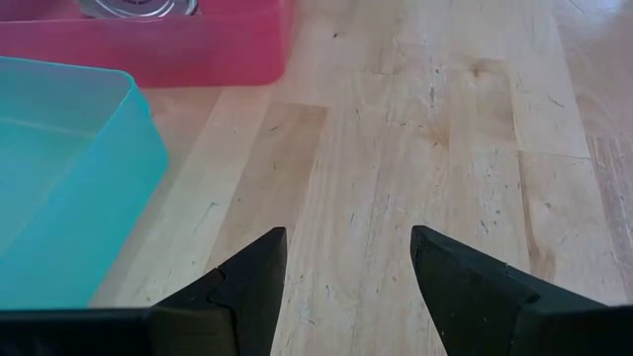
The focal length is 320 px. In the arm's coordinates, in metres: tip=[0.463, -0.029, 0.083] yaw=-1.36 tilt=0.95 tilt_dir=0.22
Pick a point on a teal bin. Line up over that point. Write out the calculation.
Teal bin: at (84, 153)
Where the gripper would land: (341, 300)
Gap right in the image ~ -0.128 m
Gap up in the image ~ 0.055 m
Image right, in the arm's axes = (cos(yaw), sin(yaw)) = (cos(-1.36), sin(-1.36)) = (0.209, -0.978)
Image up, in the arm's axes = (-sin(yaw), cos(yaw)) = (0.978, 0.209)
Move = gap right * image right + gap up * image up = -0.128 * (0.209, -0.978) + 0.055 * (0.978, 0.209) = (0.027, 0.137) m
New position = tip + move = (0.463, -0.029) + (0.027, 0.137) = (0.490, 0.108) m
Length of the move = sqrt(0.027**2 + 0.137**2) = 0.140 m
Already lined up (within 0.02 m)? 0.140 >= 0.02, so no
